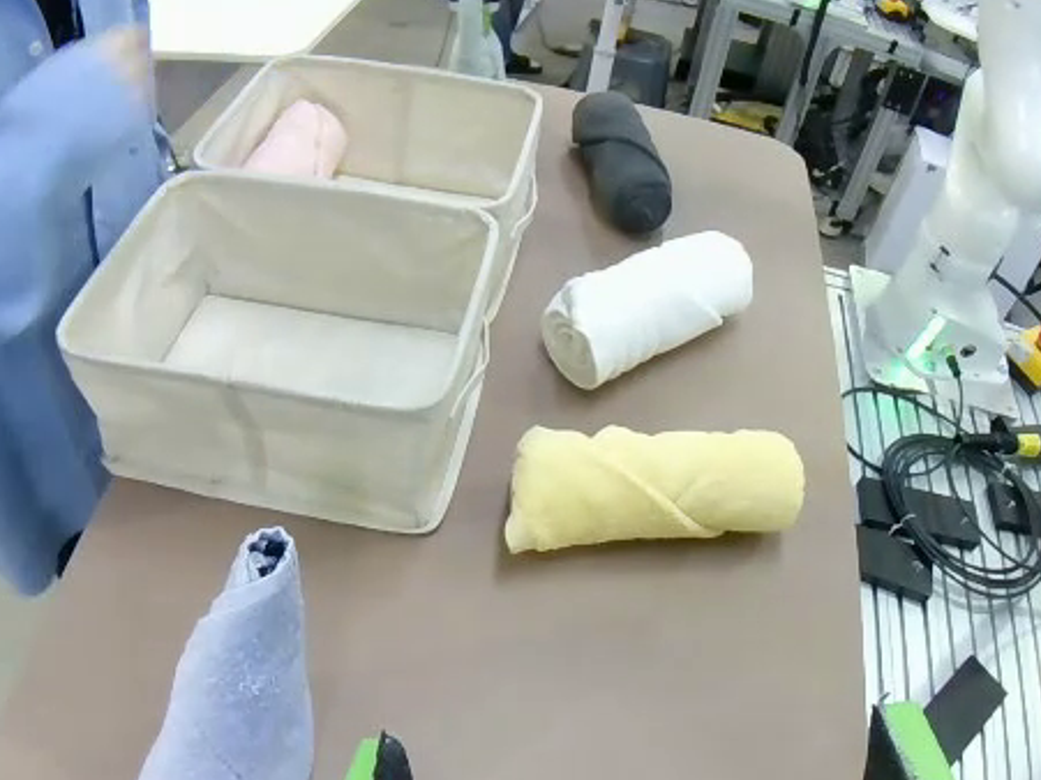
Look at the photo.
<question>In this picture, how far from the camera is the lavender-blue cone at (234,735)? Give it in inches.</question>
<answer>16.1 in.</answer>
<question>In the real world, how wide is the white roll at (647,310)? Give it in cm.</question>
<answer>8.9 cm.</answer>
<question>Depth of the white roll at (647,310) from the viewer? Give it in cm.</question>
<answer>69.1 cm.</answer>
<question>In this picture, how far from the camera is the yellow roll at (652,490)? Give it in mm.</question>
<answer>578 mm.</answer>
